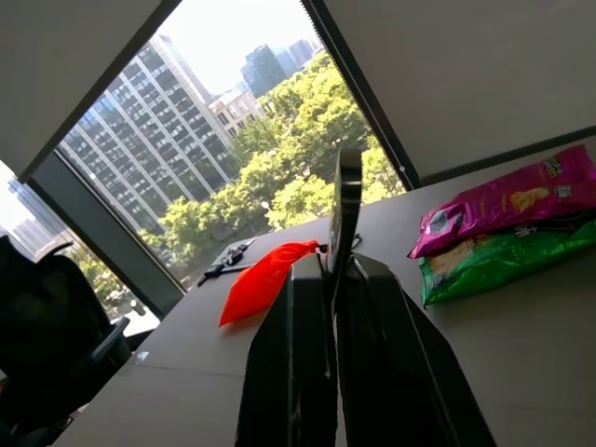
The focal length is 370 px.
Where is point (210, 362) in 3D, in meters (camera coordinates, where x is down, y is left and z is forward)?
(0.193, 0.130, 0.568)

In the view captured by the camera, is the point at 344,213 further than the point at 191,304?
No

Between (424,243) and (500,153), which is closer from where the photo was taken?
(424,243)

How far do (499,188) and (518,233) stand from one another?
0.234 feet

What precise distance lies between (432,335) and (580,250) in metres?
0.377

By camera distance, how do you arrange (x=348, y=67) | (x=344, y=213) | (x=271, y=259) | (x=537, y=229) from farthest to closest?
(x=348, y=67), (x=271, y=259), (x=537, y=229), (x=344, y=213)

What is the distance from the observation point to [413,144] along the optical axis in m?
0.726

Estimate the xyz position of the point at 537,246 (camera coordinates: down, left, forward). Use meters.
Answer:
(0.009, -0.235, 0.360)

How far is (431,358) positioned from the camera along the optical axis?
0.063m

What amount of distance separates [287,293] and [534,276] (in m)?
0.371

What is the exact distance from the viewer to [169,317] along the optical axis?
0.858 meters

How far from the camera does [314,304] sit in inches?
2.79

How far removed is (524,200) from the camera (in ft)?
1.266

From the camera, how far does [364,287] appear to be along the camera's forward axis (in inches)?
2.99

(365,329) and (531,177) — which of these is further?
(531,177)

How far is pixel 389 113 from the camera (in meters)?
0.727

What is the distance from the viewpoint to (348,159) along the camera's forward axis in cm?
7.0

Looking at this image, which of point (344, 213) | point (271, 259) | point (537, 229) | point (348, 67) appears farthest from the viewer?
point (348, 67)

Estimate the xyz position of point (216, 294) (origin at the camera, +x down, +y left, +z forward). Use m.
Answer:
(0.126, 0.170, 0.795)

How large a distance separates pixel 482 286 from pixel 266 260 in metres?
0.319

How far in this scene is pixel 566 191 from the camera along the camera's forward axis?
369 mm

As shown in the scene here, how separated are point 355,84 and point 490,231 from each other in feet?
1.533

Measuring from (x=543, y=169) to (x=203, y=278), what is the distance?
0.717 m
